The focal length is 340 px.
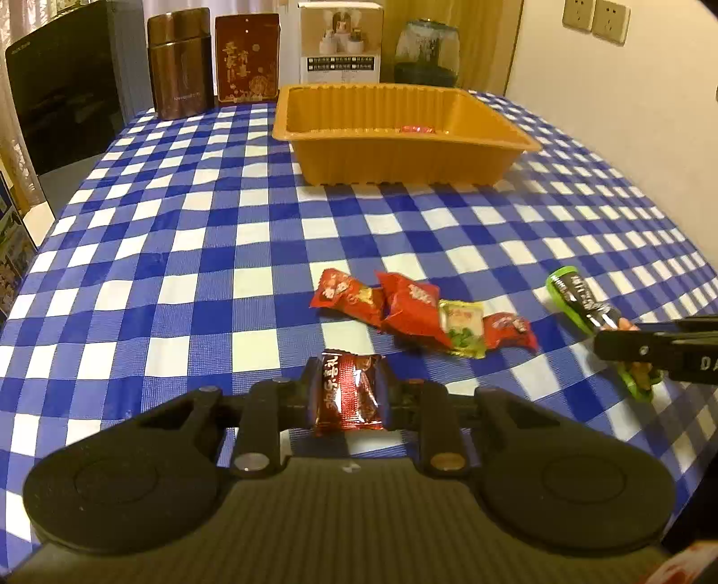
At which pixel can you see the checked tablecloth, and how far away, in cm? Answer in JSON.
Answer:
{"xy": [189, 252], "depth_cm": 24.3}

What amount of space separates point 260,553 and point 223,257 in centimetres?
23.1

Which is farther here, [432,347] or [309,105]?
[309,105]

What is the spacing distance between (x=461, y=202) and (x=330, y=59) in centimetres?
34.9

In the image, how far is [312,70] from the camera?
0.468 meters

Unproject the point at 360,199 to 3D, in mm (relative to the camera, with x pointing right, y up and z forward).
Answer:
(9, 79, 311)

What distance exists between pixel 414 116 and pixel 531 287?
1.057 ft

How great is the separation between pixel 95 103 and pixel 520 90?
1022mm

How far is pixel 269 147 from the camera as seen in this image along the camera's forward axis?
384 mm

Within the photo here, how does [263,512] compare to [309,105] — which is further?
[309,105]

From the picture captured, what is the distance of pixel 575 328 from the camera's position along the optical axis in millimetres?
211

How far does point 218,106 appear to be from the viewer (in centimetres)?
50.1

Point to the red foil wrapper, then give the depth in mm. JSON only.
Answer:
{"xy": [348, 393], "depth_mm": 140}

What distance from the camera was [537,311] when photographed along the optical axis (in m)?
0.223

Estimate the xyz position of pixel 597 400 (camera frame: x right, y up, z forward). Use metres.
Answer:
(0.165, -0.078, 0.168)

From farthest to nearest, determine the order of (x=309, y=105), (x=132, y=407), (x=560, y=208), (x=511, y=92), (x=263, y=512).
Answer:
(x=511, y=92)
(x=309, y=105)
(x=560, y=208)
(x=132, y=407)
(x=263, y=512)

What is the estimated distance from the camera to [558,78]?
53.1cm

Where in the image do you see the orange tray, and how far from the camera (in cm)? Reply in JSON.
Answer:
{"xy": [404, 157], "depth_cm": 30.5}

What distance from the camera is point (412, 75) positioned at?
21.27 inches

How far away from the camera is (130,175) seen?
333mm
